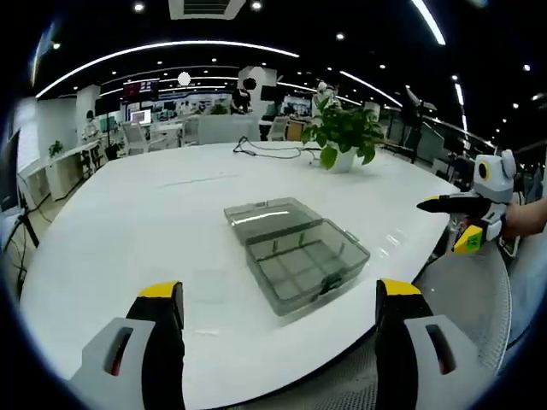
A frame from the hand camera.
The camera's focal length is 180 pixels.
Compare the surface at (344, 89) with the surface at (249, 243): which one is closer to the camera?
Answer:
the surface at (249, 243)
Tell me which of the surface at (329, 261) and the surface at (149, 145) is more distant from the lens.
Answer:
the surface at (149, 145)
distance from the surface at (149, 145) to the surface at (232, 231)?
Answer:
approximately 2084 mm
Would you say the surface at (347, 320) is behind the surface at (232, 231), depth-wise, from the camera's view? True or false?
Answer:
false
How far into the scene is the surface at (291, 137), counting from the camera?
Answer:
approximately 4421 mm
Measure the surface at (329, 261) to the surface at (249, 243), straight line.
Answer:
approximately 141 mm
